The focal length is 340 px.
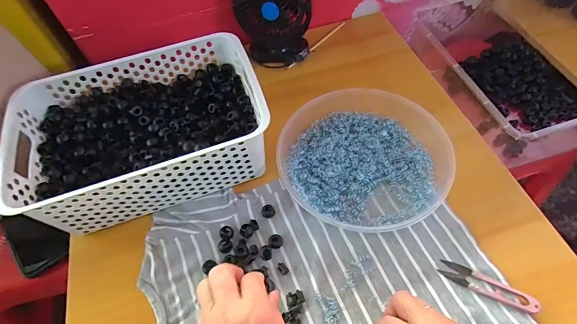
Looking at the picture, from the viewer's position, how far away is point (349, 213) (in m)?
0.432

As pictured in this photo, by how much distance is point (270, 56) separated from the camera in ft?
2.022

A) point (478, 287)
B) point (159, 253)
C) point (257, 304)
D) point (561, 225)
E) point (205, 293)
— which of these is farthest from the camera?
point (561, 225)

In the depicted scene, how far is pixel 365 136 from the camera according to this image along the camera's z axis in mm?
499

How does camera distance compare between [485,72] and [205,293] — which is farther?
[485,72]

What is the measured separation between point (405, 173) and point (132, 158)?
360 millimetres

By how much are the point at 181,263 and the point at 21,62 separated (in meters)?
0.379

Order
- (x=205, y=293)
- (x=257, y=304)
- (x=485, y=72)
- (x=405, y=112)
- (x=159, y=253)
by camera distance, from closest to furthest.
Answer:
(x=257, y=304) < (x=205, y=293) < (x=159, y=253) < (x=405, y=112) < (x=485, y=72)

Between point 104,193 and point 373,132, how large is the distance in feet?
1.185

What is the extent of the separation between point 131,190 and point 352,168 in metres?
0.279

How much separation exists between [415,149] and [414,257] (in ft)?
0.503

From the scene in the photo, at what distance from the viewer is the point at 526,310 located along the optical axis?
362 millimetres

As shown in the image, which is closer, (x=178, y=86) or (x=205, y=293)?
(x=205, y=293)

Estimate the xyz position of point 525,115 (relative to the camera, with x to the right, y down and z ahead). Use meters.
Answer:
(0.427, -0.083, 0.608)

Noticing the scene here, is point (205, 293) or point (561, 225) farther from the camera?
point (561, 225)

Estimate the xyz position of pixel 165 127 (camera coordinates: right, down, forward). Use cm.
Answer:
(-16.7, -4.8, 46.3)

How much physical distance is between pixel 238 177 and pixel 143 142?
132mm

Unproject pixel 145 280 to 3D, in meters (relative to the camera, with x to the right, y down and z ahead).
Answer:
(-0.171, 0.141, 0.408)

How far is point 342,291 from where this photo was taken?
1.290 ft

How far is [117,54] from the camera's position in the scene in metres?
0.617

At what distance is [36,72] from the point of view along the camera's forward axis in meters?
0.525

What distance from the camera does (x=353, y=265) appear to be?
1.338ft

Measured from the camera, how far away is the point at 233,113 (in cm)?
47.0
